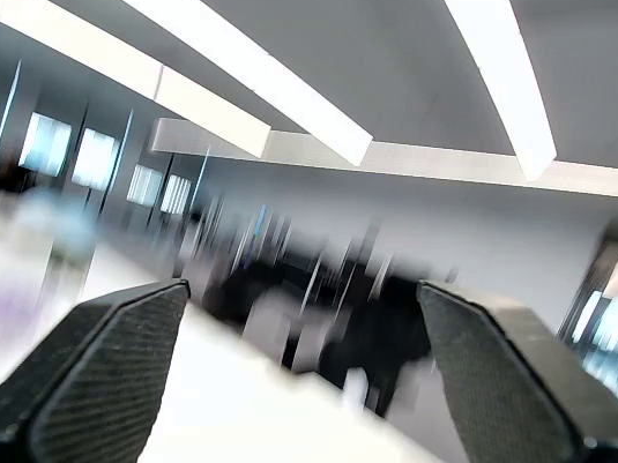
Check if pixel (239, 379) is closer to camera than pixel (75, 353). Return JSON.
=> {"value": false}
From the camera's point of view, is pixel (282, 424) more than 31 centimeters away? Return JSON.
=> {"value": true}
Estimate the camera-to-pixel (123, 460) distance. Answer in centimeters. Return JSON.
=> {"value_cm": 6.1}
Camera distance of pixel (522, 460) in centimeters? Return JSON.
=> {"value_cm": 5.4}
